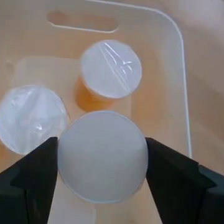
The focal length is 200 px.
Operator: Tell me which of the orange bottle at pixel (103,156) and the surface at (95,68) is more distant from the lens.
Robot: The surface at (95,68)
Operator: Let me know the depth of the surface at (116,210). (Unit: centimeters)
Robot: 19.6 cm
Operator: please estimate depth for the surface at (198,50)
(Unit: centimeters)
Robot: 26.8 cm
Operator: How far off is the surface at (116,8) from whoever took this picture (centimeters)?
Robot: 14.9 cm
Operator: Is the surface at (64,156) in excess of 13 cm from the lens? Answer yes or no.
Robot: No
